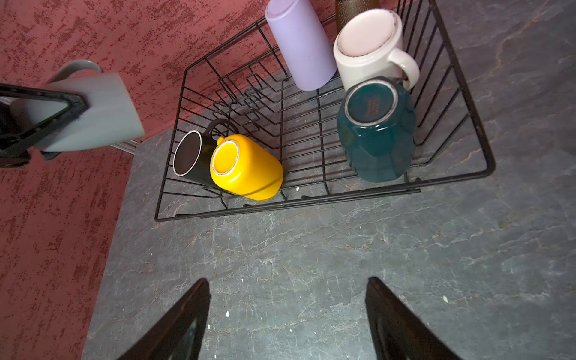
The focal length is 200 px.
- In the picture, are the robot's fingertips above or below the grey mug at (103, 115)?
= below
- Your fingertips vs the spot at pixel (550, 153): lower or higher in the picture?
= lower
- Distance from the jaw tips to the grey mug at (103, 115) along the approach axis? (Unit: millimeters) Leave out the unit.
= 180
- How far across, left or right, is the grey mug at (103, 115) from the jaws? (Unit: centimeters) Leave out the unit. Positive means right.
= -20.9
